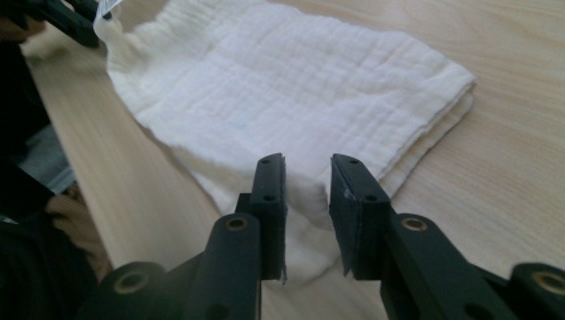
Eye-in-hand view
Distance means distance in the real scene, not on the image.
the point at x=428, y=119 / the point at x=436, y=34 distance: 0.072 meters
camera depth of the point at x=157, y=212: 0.165 meters
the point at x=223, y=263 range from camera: 0.055 meters
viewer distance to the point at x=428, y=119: 0.139 meters
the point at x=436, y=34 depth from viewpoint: 0.175 meters
